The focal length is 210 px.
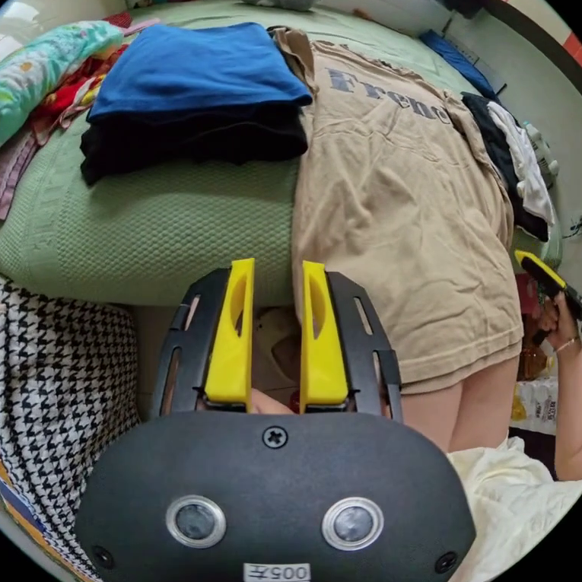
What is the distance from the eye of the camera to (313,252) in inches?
9.25

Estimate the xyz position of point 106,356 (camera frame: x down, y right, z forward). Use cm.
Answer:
(15.9, -41.7, 36.1)

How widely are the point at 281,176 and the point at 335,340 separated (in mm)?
227

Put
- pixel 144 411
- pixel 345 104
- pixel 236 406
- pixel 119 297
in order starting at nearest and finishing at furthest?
pixel 236 406, pixel 119 297, pixel 345 104, pixel 144 411

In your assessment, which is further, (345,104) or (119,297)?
(345,104)

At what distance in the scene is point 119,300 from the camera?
23.6cm

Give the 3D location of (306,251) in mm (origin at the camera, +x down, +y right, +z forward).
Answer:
(-44, 17, 233)

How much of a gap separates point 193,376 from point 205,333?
18 millimetres

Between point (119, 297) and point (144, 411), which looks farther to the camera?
point (144, 411)

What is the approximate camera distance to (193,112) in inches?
6.42

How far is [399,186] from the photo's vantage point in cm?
26.0

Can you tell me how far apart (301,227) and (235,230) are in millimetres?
75

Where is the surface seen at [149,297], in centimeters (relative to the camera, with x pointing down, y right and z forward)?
(1.1, -18.3, 24.0)

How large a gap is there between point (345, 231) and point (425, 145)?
0.271 meters

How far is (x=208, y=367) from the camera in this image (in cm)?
7.0

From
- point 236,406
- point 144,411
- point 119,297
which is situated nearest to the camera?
point 236,406

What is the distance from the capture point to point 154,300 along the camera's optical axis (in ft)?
0.809

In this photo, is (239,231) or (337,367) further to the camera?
(239,231)

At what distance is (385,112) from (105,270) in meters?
0.512

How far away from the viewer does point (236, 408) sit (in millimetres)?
64

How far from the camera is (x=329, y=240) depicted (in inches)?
9.39

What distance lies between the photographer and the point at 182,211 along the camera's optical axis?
0.687ft
